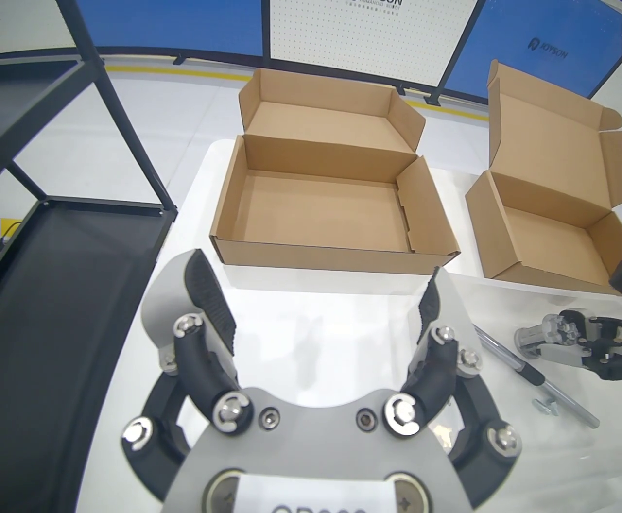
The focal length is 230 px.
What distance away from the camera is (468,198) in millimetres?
456

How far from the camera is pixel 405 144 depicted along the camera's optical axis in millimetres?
443

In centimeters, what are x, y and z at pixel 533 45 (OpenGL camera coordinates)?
(172.3, 162.9, -151.6)

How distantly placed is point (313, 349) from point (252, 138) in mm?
343

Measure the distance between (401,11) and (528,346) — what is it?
2118mm

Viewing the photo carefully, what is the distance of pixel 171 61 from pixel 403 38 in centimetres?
176.0

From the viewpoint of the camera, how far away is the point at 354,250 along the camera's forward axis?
11.69 inches

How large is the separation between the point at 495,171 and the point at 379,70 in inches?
71.95

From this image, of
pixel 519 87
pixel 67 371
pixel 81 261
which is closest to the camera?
pixel 67 371

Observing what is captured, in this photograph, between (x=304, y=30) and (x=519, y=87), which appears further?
(x=304, y=30)

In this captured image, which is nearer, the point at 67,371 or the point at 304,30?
the point at 67,371

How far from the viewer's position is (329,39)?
155.0 centimetres

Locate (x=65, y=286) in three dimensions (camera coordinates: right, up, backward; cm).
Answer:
(-53.0, -6.2, -47.4)

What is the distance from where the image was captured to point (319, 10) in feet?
4.68

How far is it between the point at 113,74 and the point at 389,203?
242.7 centimetres

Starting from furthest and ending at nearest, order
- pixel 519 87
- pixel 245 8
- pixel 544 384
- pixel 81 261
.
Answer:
1. pixel 245 8
2. pixel 81 261
3. pixel 519 87
4. pixel 544 384

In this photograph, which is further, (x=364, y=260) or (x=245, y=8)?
(x=245, y=8)

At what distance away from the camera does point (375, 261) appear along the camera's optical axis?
324 millimetres

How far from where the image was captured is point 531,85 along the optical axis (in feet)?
1.44

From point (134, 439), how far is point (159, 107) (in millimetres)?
1995

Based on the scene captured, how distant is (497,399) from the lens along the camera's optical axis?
0.28 meters

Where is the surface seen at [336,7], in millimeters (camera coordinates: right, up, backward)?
(180, 1650, -1411)

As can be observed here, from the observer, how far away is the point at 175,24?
1471mm
